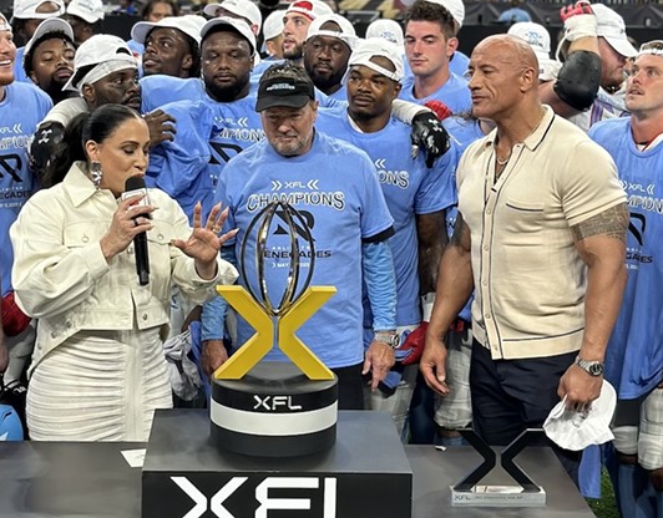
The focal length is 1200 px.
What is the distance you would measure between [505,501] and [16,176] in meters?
2.89

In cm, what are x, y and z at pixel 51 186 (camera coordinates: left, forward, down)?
(99, 425, -26)

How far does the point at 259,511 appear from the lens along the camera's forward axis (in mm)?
2921

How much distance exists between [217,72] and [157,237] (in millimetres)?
1672

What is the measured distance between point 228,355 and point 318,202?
2.61ft

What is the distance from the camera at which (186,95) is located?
5787 millimetres

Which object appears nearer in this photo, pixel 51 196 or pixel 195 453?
pixel 195 453

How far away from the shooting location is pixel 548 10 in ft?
67.6

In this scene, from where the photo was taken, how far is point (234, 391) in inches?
121

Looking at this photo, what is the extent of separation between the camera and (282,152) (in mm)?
4591

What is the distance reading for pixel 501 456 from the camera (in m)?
3.27

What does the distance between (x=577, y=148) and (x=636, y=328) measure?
949 millimetres

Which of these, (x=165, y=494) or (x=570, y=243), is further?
(x=570, y=243)

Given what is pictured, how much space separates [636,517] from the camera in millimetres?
4915

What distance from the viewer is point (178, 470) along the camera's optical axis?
9.63 ft

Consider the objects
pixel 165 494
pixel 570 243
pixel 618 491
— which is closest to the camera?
pixel 165 494

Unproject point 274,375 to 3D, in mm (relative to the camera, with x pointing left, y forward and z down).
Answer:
(151, 3199, 311)

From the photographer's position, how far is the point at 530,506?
318cm

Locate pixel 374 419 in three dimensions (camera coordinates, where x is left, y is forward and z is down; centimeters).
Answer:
(-12, 345, 46)

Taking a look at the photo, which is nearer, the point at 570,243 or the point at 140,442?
the point at 140,442

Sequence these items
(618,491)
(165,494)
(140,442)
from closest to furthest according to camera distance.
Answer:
(165,494) → (140,442) → (618,491)

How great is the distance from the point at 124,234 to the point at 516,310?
147 centimetres

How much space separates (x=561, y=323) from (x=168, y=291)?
1390 mm
